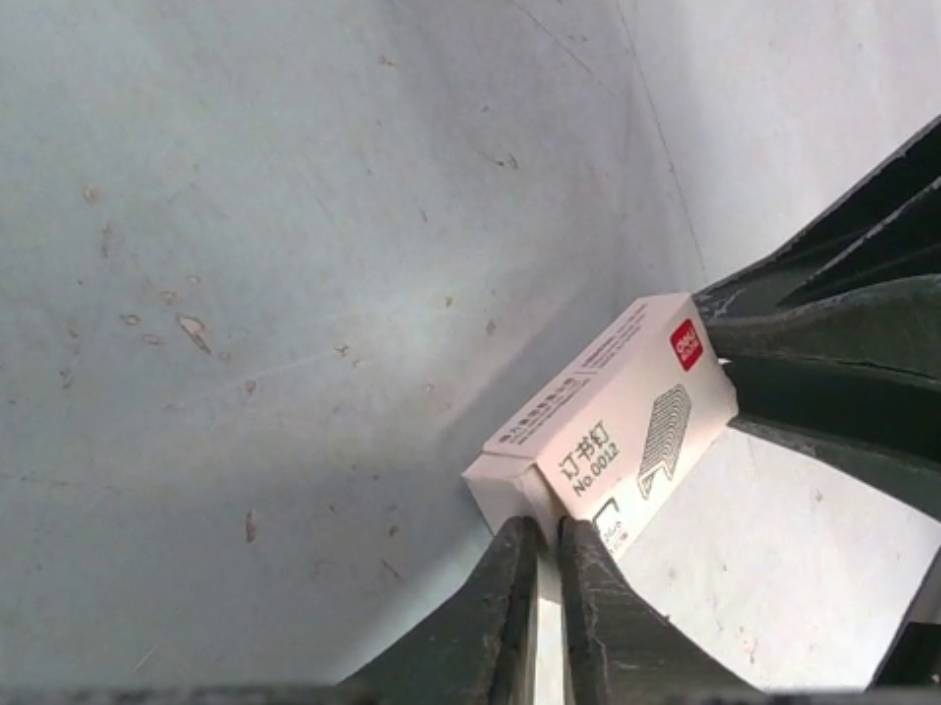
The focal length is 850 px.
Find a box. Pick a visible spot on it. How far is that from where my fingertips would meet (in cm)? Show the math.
Where the fingertips would meet: at (546, 537), depth ≈ 14.9 cm
Box: at (595, 451), depth ≈ 15.3 cm
Ahead = object depth - fingertip depth = 15.3 - 14.9 = 0.4 cm
Right of the fingertips ≈ 0.9 cm
Down from the fingertips ≈ -1.5 cm
Total distance = √(ahead² + right² + down²) = √(0.4² + 0.9² + (-1.5)²) = 1.8 cm
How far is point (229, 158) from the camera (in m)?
0.122
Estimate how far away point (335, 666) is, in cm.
13.2
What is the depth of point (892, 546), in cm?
30.0
